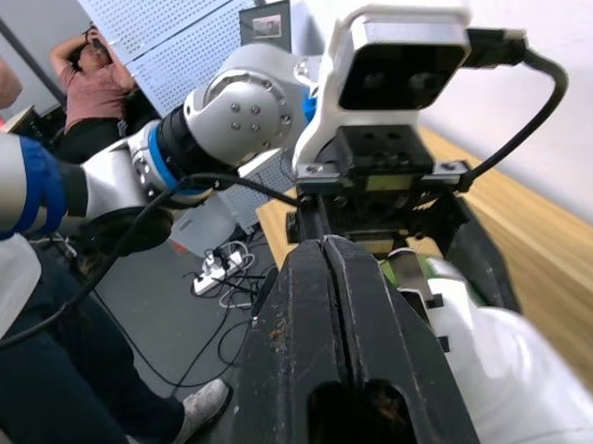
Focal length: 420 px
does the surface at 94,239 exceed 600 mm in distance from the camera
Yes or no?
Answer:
No
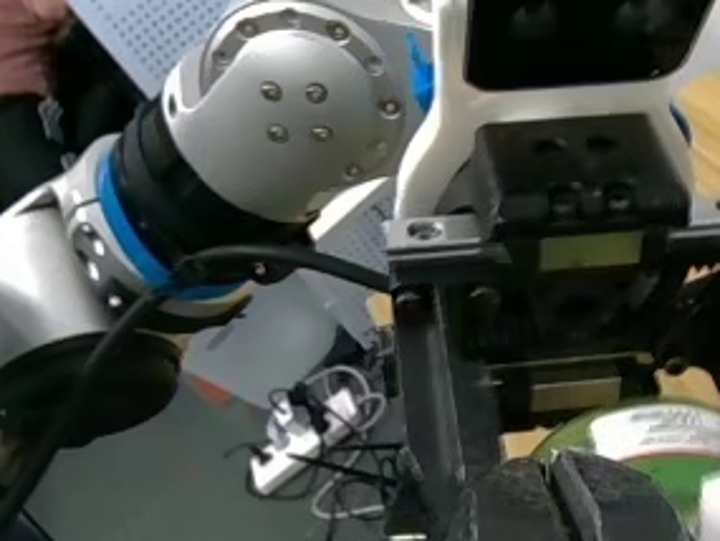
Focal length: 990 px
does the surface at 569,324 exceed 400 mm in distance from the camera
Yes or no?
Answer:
No
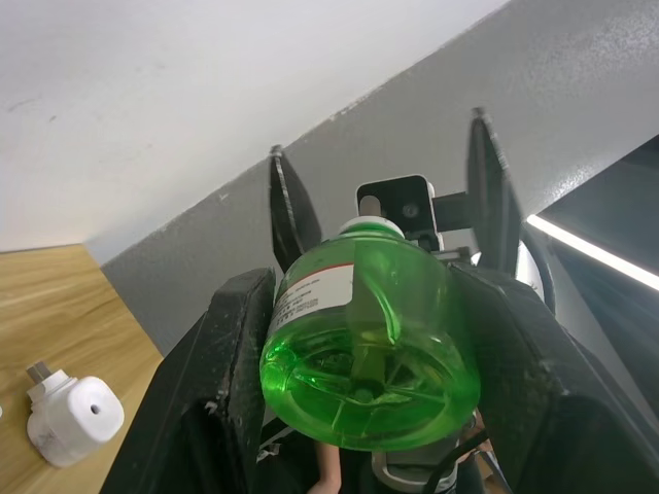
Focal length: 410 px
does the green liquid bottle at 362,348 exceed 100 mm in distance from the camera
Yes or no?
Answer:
No
